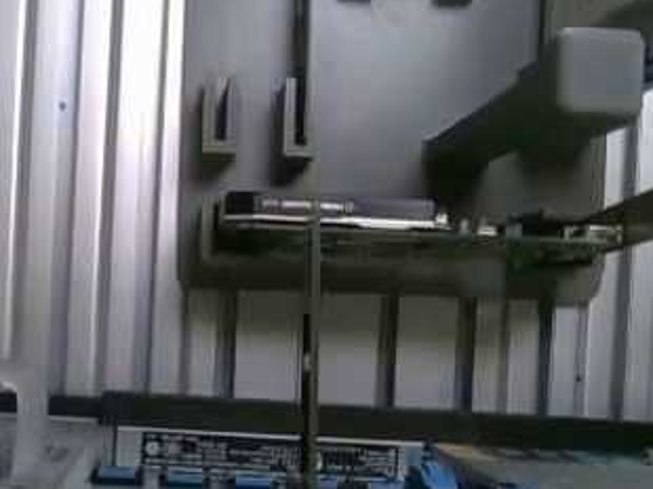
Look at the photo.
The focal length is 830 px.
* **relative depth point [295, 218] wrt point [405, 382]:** -8.6 centimeters
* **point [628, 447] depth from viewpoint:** 40.4 centimeters
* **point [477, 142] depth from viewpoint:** 36.3 centimeters
